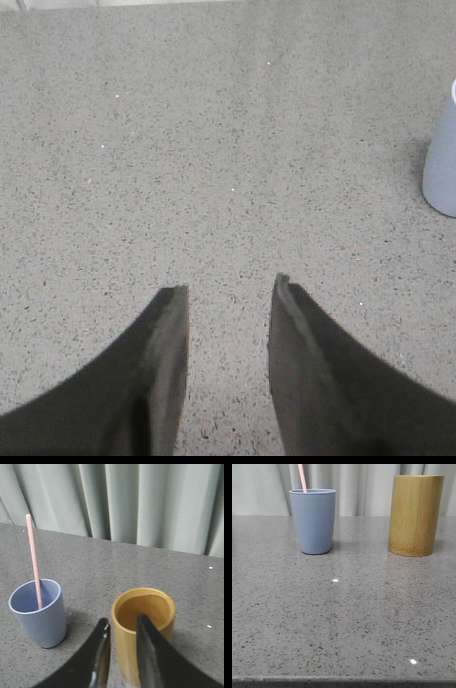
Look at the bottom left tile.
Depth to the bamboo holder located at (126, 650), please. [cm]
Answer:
29.0 centimetres.
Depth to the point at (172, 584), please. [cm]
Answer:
50.9 centimetres.
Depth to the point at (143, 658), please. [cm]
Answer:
9.0 centimetres.
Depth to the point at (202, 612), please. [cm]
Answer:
44.2 centimetres.
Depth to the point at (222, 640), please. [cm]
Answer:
38.9 centimetres.
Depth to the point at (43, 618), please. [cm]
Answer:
34.2 centimetres.
